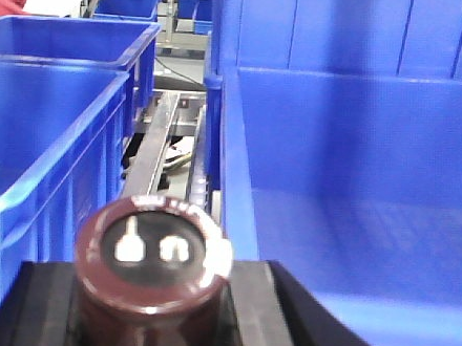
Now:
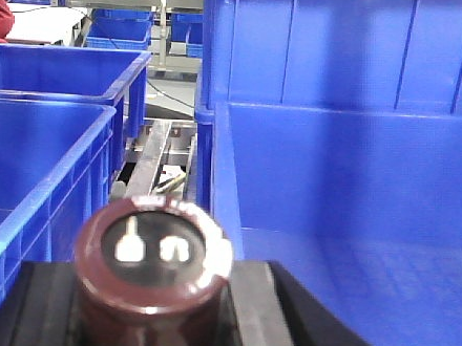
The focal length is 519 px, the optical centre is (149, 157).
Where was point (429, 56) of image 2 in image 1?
[432, 22]
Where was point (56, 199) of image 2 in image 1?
[76, 151]
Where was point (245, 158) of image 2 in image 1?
[252, 122]
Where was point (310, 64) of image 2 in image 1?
[316, 30]
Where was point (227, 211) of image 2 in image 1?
[236, 158]
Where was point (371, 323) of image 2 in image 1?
[369, 273]
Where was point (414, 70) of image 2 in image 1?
[416, 36]
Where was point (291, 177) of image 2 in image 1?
[296, 140]
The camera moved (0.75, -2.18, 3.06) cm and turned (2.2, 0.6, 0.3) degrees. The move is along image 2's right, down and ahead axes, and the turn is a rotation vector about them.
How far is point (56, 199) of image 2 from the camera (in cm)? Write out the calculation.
Same point in image 1: (76, 151)
Lens distortion: small
Without the rotation = (76, 151) rotated by (-2.2, -0.6, -0.3) degrees = (70, 171)
Shift in y = 171 - 199 = -28 px
Pixels from centre = 171 - 157 = 14 px
Depth = (focal length * move down - pixels from centre * move ahead) / shift = (519 * (-2.18) - 14 * 3.06) / (-28) = (-1131.42 - 42.84) / (-28) = -1174.26 / (-28) = 41.9 cm
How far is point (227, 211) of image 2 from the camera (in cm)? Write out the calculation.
Same point in image 1: (236, 158)
Lens distortion: small
Without the rotation = (236, 158) rotated by (-2.2, -0.6, -0.3) degrees = (231, 177)
Shift in y = 177 - 211 = -34 px
Pixels from centre = 177 - 157 = 20 px
Depth = (focal length * move down - pixels from centre * move ahead) / shift = (519 * (-2.18) - 20 * 3.06) / (-34) = (-1131.42 - 61.2) / (-34) = -1192.62 / (-34) = 35.1 cm
